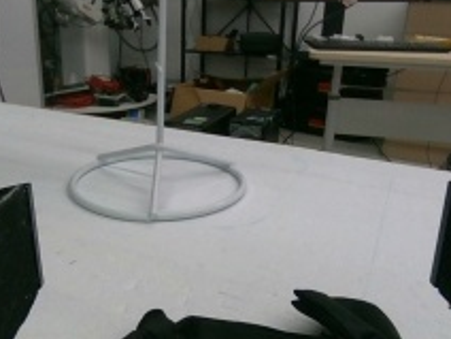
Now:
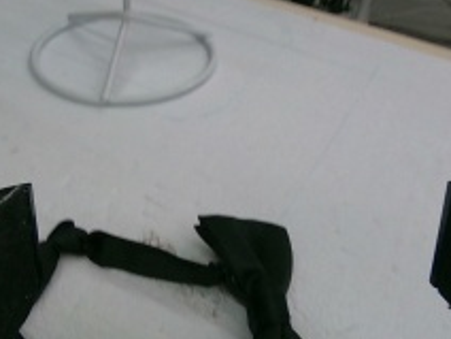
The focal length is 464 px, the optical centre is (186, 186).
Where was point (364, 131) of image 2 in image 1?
[405, 225]
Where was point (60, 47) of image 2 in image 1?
[95, 181]
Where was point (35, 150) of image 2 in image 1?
[93, 260]
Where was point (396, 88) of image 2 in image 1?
[416, 193]
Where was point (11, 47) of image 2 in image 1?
[48, 183]
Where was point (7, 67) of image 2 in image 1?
[47, 197]
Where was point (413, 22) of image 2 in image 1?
hidden
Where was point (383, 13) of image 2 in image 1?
hidden
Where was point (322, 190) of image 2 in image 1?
[391, 274]
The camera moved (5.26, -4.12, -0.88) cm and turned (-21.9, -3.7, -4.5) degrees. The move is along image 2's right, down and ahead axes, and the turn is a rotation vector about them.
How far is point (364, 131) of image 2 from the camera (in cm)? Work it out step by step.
Match in image 1: (405, 225)
Lens distortion: small
Without the rotation = (405, 225) rotated by (21.9, 3.7, 4.5) degrees = (455, 62)
Disparity in x = 455 - 364 = 91 px
Pixels from centre = 455 - 186 = 269 px
Depth = (focal length · move right - pixels from centre · move ahead) / disparity = (464 · 5.26 - 269 · (-0.88)) / 91 = (2440.64 - (-236.72)) / 91 = 2677.36 / 91 = 29.4 cm
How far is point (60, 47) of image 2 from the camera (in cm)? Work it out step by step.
Match in image 1: (95, 181)
Lens distortion: small
Without the rotation = (95, 181) rotated by (21.9, 3.7, 4.5) degrees = (128, -12)
Disparity in x = 128 - 60 = 68 px
Pixels from centre = 128 - 186 = -58 px
Depth = (focal length · move right - pixels from centre · move ahead) / disparity = (464 · 5.26 - (-58) · (-0.88)) / 68 = (2440.64 - 51.04) / 68 = 2389.6 / 68 = 35.1 cm
